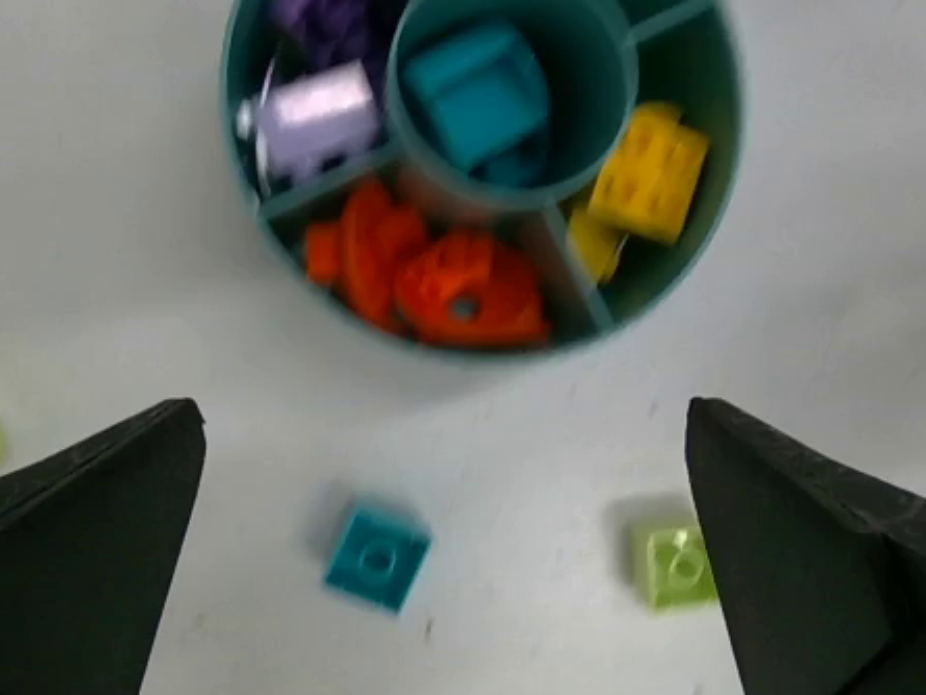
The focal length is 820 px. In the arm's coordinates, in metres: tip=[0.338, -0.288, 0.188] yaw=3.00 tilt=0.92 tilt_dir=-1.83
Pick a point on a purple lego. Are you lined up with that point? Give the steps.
Purple lego: at (313, 119)
Going straight down, the gripper lands at: (384, 378)
Offset right in the picture ≈ -0.025 m
Offset up in the picture ≈ 0.074 m
Picture right, in the arm's axes = (cos(yaw), sin(yaw)) = (cos(3.00), sin(3.00)) = (-0.990, 0.141)
Picture up, in the arm's axes = (-sin(yaw), cos(yaw)) = (-0.141, -0.990)
Move = offset right · picture right + offset up · picture up = -0.025 · (-0.990, 0.141) + 0.074 · (-0.141, -0.990) = (0.014, -0.077) m
Goal = tip + move = (0.338, -0.288) + (0.014, -0.077) = (0.352, -0.365) m
Distance to move = √(0.014² + (-0.077)²) = 0.078 m
Lined up (within 0.02 m)? 0.078 ≥ 0.02, so no
